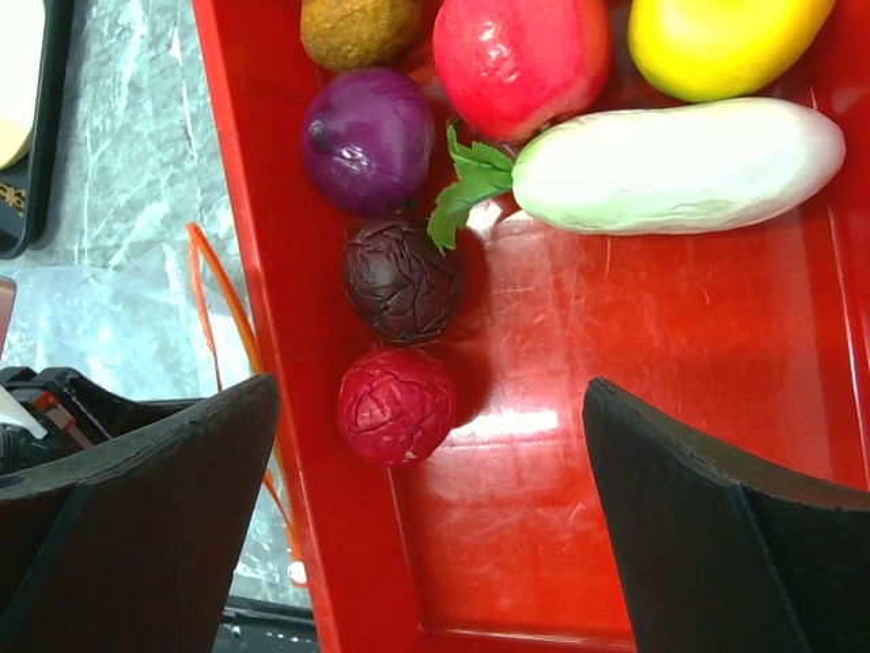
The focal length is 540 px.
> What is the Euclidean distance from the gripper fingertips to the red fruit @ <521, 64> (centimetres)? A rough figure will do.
15
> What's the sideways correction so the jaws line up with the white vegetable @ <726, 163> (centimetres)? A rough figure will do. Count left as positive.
-11
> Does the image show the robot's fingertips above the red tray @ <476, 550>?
yes
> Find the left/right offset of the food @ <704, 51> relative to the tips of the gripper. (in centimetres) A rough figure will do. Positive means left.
-10
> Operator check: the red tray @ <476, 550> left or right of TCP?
right
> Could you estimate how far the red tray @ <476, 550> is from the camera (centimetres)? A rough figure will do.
33
